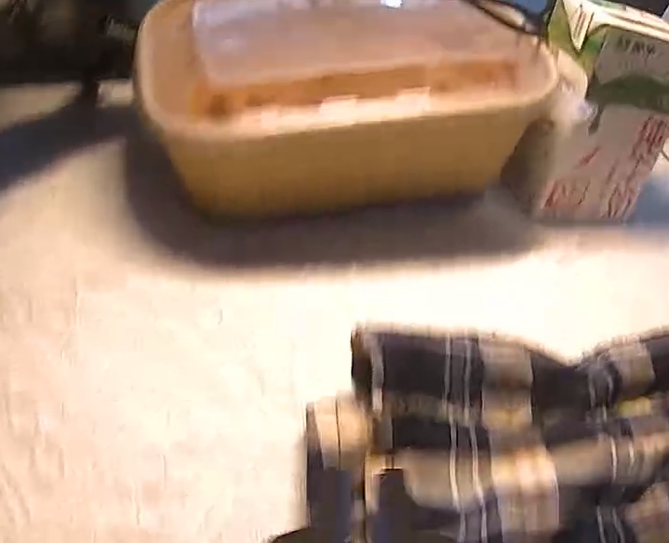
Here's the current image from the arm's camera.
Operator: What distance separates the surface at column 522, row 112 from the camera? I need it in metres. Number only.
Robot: 0.207
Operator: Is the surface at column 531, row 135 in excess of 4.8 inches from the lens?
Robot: Yes.
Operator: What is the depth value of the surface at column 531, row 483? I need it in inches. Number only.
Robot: 5.5
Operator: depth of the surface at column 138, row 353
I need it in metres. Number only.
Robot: 0.177
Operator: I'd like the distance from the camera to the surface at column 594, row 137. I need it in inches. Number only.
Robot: 9.2
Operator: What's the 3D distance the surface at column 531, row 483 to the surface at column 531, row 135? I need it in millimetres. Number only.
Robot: 168
